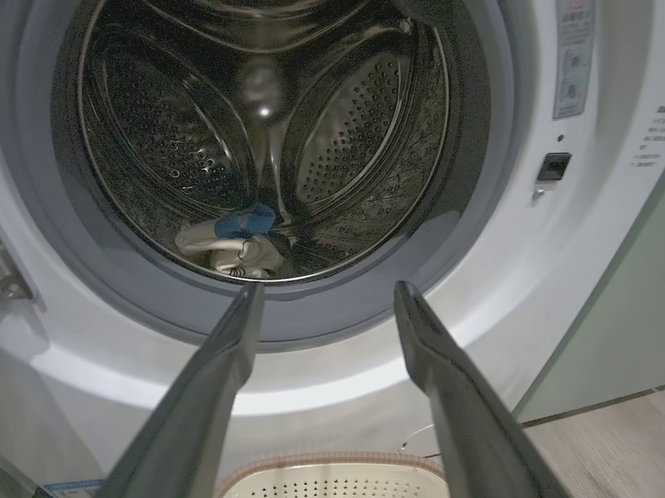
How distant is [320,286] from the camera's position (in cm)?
36.1

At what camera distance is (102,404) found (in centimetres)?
29.4

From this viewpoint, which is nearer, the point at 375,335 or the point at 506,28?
the point at 506,28

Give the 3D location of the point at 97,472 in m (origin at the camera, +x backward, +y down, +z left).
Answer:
(-0.369, 0.254, 0.266)

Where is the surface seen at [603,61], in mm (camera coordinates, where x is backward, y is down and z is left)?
(-212, -124, -178)

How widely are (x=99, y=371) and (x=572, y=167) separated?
0.427 meters

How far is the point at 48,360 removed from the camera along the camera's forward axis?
0.859 feet

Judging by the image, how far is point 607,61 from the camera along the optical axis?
211mm

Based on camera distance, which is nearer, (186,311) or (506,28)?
(506,28)

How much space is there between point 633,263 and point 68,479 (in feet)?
2.136

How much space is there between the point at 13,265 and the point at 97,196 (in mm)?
73

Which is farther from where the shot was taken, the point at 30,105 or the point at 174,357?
the point at 174,357

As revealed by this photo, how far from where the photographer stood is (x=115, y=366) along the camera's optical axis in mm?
293

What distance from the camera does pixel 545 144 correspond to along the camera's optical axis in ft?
0.799

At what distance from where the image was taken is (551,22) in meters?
0.193

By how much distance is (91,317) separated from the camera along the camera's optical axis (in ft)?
0.847

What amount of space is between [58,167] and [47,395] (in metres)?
0.208
